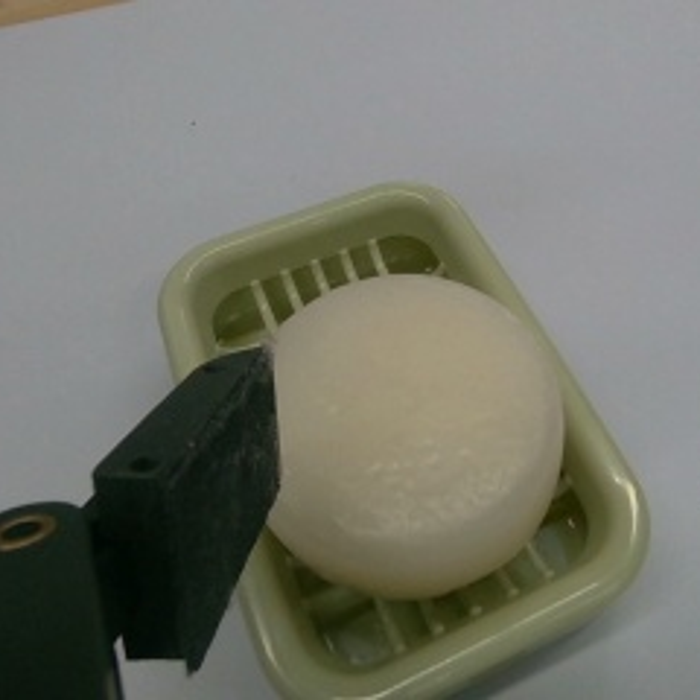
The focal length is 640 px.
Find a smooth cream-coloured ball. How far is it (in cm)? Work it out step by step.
Location: (412, 371)
Opposite edges: (412, 597), (422, 276)
Size in the image = √((422 − 412)² + (597 − 276)²) = 321 px
Actual size ≈ 6.9 cm
Distance = focal length × actual size / size in the image = 640 × 6.9 / 321 = 13.8 cm
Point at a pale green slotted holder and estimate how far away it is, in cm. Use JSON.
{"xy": [366, 240], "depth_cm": 18.0}
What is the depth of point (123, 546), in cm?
6.5
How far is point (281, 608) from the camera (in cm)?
12.4
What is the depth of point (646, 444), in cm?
17.3
